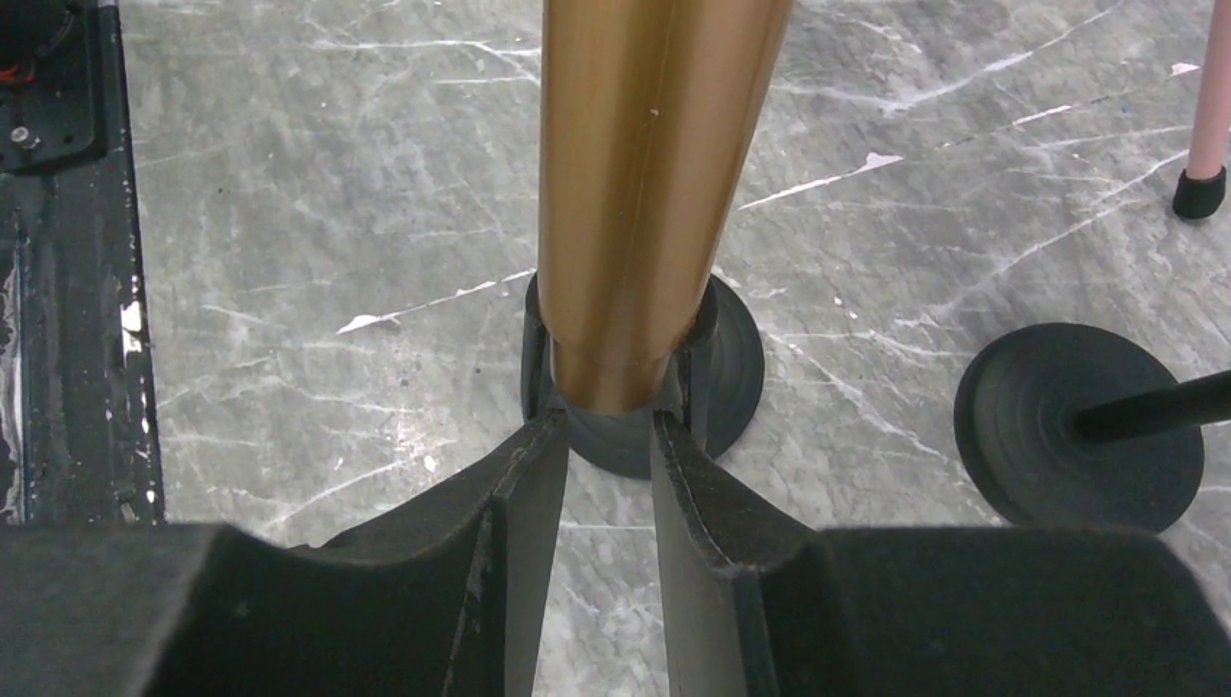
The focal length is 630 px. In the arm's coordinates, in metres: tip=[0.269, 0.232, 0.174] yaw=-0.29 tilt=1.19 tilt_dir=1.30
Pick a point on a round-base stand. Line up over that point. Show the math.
Round-base stand: at (1053, 478)
Spot straight below the gripper: (602, 424)
Gap right in the picture ≈ 0.198 m
Gap up in the picture ≈ 0.006 m, ignoring height (the point only appears below the landing spot because of the viewpoint)
Picture right, in the arm's axes = (cos(yaw), sin(yaw)) = (cos(-0.29), sin(-0.29)) = (0.958, -0.286)
Picture up, in the arm's axes = (-sin(yaw), cos(yaw)) = (0.286, 0.958)
Move = gap right × picture right + gap up × picture up = 0.198 × (0.958, -0.286) + 0.006 × (0.286, 0.958) = (0.191, -0.051) m
Target = tip + move = (0.269, 0.232) + (0.191, -0.051) = (0.460, 0.181) m
Length of the move = √(0.191² + (-0.051)²) = 0.198 m
Lined up to begin with (within 0.02 m)? 0.198 ≥ 0.02, so no
